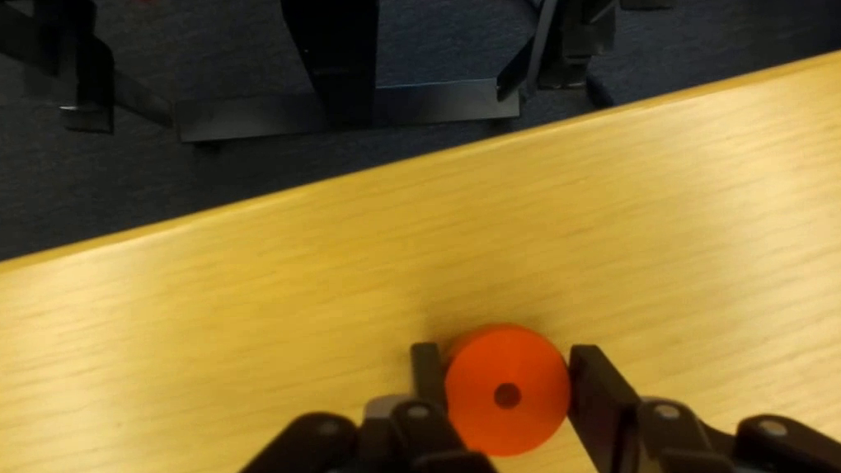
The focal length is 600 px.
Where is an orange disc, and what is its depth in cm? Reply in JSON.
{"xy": [508, 376], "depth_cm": 16.2}
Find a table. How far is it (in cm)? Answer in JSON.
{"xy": [197, 346], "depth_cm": 17.8}
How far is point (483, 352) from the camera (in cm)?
16.1
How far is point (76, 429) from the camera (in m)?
0.180
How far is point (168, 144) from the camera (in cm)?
113.9
